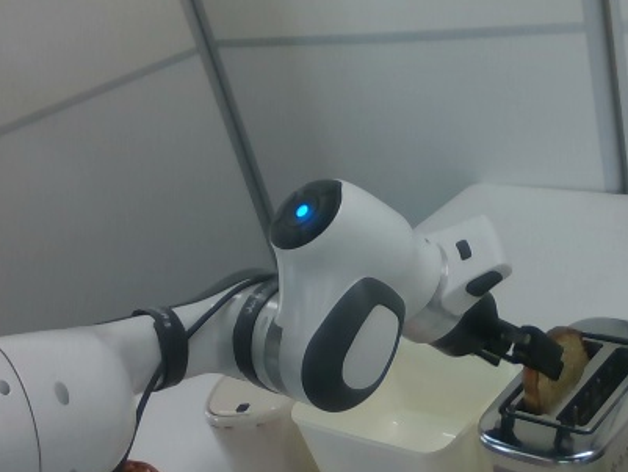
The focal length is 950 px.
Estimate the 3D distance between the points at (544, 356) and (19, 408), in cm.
48.9
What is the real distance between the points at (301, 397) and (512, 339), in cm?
23.1
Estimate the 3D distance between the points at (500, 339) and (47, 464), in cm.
44.4
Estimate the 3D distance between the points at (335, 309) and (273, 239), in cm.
7.6
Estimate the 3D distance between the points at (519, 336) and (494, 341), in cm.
2.4
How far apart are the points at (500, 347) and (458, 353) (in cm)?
4.6
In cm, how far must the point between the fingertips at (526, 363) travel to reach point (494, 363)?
4.0
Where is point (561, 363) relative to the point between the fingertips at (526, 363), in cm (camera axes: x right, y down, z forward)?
3.1, 0.0, -4.2
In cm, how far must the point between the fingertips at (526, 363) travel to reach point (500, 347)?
9.9
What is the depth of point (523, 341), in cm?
89.0
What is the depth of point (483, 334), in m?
0.885
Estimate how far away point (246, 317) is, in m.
0.785
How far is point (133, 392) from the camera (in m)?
0.630
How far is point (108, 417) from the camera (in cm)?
60.1
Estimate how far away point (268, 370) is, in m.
0.770
